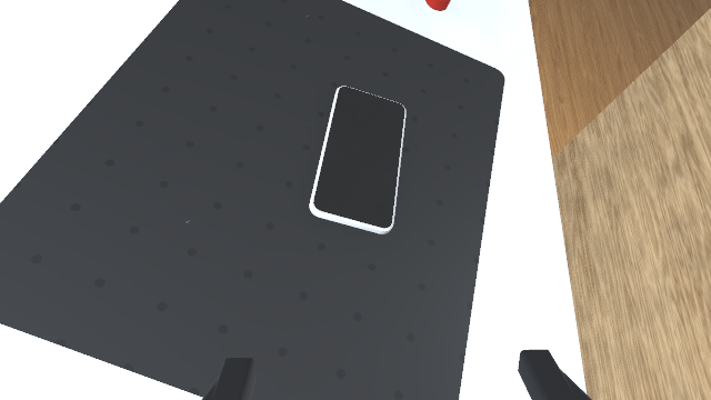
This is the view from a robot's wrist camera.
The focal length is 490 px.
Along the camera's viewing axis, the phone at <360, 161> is 41.5 centimeters out.
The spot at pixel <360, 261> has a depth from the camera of 37.5 centimeters.
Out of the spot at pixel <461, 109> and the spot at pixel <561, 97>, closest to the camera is the spot at pixel <461, 109>.
